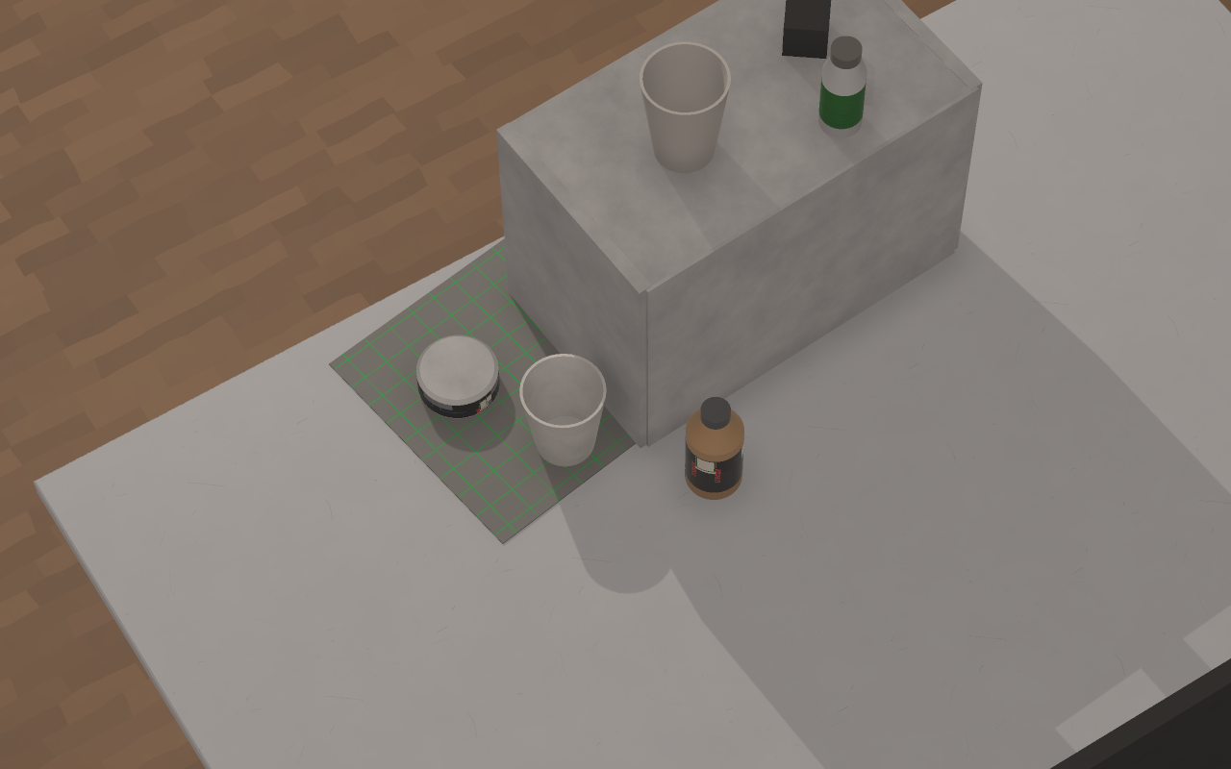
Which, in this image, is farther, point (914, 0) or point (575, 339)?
point (914, 0)

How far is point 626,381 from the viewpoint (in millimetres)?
3081

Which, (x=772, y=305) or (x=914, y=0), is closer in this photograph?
(x=772, y=305)

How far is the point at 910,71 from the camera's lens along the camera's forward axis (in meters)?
3.043

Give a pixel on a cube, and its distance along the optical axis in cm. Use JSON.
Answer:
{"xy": [806, 28], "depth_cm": 301.7}

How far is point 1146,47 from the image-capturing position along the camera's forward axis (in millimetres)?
3422

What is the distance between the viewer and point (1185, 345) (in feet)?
10.560

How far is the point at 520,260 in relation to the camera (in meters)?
3.166

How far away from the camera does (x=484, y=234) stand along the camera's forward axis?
4387 mm

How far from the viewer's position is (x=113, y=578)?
308.9cm

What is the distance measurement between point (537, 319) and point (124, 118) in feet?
4.789

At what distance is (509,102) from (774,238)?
156.9cm

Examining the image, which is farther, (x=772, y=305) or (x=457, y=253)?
(x=457, y=253)

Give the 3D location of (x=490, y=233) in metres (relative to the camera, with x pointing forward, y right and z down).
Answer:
(4.388, -0.178, -0.216)

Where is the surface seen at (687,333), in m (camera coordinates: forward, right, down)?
(3.025, 0.070, -0.051)

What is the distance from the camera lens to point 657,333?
2.985 m

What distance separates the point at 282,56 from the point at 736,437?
1.710m

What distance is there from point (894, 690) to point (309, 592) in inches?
23.25
